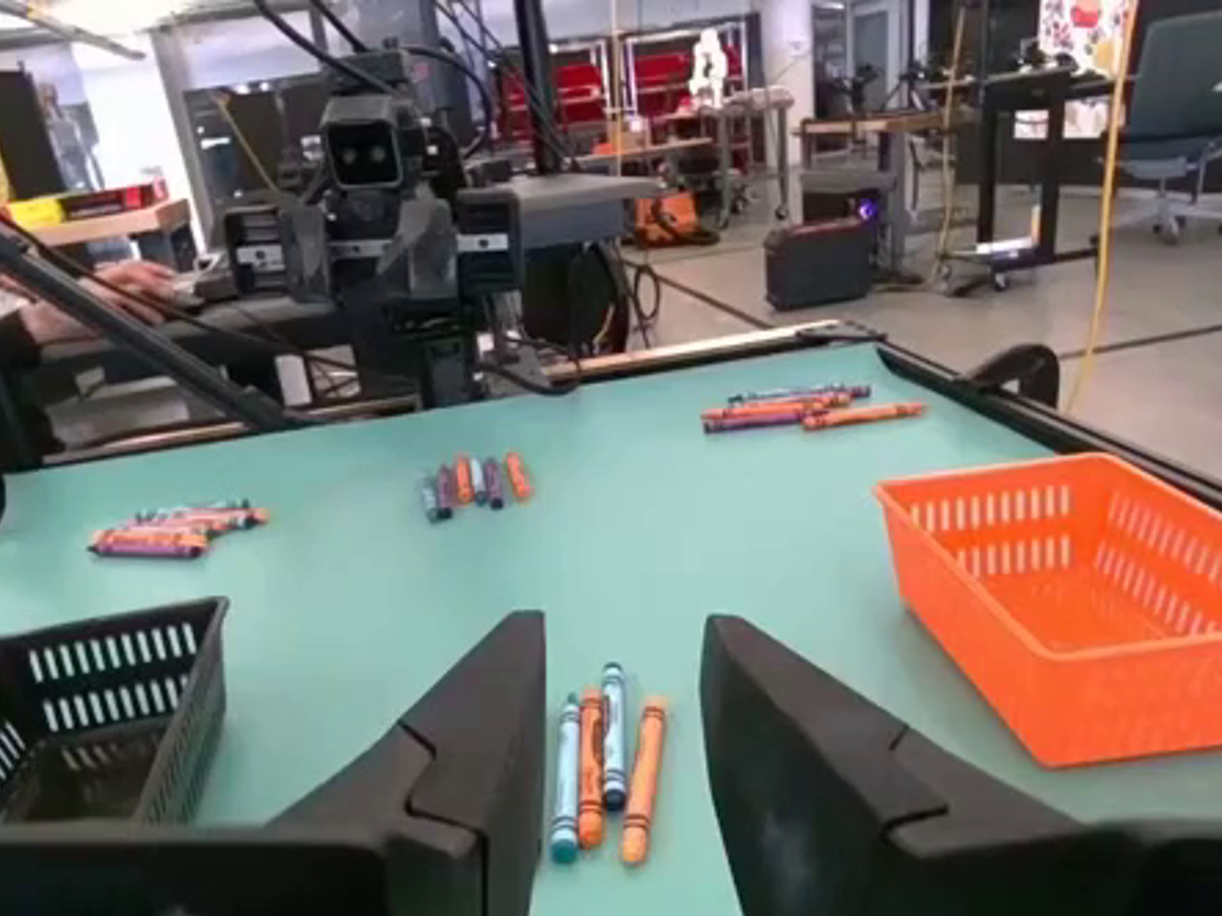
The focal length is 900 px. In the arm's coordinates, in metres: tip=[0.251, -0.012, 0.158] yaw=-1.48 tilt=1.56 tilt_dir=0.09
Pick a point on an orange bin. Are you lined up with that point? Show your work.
Orange bin: at (1135, 652)
Where the gripper would land if lowered straight down: below the picture
Error right in the picture ≈ 0.165 m
Error up in the picture ≈ 0.152 m
Picture right, in the arm's axes = (cos(yaw), sin(yaw)) = (cos(-1.48), sin(-1.48)) = (0.091, -0.996)
Picture up, in the arm's axes = (-sin(yaw), cos(yaw)) = (0.996, 0.091)
Move = error right · picture right + error up · picture up = 0.165 · (0.091, -0.996) + 0.152 · (0.996, 0.091) = (0.166, -0.151) m
New position = tip + move = (0.251, -0.012) + (0.166, -0.151) = (0.417, -0.163) m
Distance to move = √(0.166² + (-0.151)²) = 0.224 m
Lined up (within 0.02 m)? 0.224 ≥ 0.02, so no
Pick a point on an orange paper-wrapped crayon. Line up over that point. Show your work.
Orange paper-wrapped crayon: at (638, 823)
Where the gripper would land if lowered straight down: below the picture
Error right in the picture ≈ 0.002 m
Error up in the picture ≈ 0.152 m
Picture right, in the arm's axes = (cos(yaw), sin(yaw)) = (cos(-1.48), sin(-1.48)) = (0.091, -0.996)
Picture up, in the arm's axes = (-sin(yaw), cos(yaw)) = (0.996, 0.091)
Move = error right · picture right + error up · picture up = 0.002 · (0.091, -0.996) + 0.152 · (0.996, 0.091) = (0.152, 0.012) m
New position = tip + move = (0.251, -0.012) + (0.152, 0.012) = (0.403, 0.000) m
Distance to move = √(0.152² + 0.012²) = 0.152 m
Lined up before moving (within 0.02 m)? 0.152 ≥ 0.02, so no
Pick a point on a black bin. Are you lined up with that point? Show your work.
Black bin: at (67, 729)
Where the gripper would land if lowered straight down: below the picture
Error right in the picture ≈ -0.247 m
Error up in the picture ≈ 0.242 m
Picture right, in the arm's axes = (cos(yaw), sin(yaw)) = (cos(-1.48), sin(-1.48)) = (0.091, -0.996)
Picture up, in the arm's axes = (-sin(yaw), cos(yaw)) = (0.996, 0.091)
Move = error right · picture right + error up · picture up = -0.247 · (0.091, -0.996) + 0.242 · (0.996, 0.091) = (0.219, 0.268) m
New position = tip + move = (0.251, -0.012) + (0.219, 0.268) = (0.470, 0.256) m
Distance to move = √(0.219² + 0.268²) = 0.346 m
Lined up (within 0.02 m)? 0.346 ≥ 0.02, so no
